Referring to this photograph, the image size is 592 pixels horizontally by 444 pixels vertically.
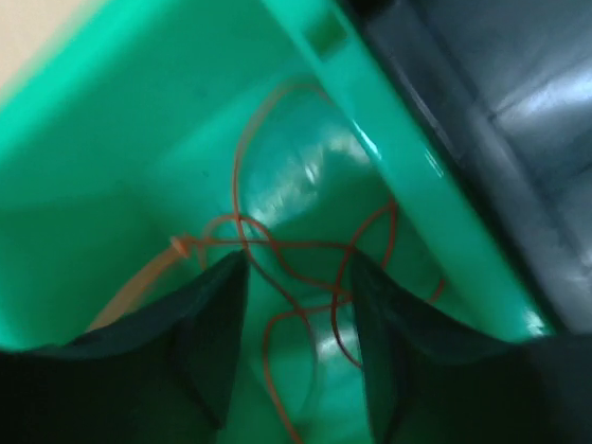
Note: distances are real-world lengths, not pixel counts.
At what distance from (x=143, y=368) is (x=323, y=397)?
5.23 inches

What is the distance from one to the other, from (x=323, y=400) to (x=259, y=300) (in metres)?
0.05

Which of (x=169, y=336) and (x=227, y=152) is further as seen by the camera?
(x=227, y=152)

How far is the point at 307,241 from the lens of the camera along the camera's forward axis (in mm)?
167

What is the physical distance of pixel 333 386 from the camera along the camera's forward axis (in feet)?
0.58

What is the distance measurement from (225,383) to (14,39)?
18.6cm

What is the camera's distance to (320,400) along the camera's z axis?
0.592 ft

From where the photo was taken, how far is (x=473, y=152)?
0.451 ft

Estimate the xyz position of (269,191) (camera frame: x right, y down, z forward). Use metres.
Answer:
(-0.010, -0.012, 0.167)

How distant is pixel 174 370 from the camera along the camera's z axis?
7.7 centimetres

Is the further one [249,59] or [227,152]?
[227,152]

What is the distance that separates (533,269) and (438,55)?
79mm

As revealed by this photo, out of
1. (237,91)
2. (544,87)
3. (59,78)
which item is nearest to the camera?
(59,78)

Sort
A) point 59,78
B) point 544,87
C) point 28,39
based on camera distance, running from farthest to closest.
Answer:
point 28,39, point 544,87, point 59,78

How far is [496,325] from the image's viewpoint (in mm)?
81

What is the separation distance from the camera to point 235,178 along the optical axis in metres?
0.17

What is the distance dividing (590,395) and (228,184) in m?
0.15

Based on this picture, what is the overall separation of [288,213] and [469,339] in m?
0.10

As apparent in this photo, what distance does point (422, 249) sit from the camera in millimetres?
154

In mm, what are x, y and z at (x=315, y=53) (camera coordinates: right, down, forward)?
(4, -33, 81)

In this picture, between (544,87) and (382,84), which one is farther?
(544,87)

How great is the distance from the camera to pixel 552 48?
5.03 inches

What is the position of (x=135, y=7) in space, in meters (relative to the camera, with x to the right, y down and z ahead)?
(-0.037, -0.049, 0.096)
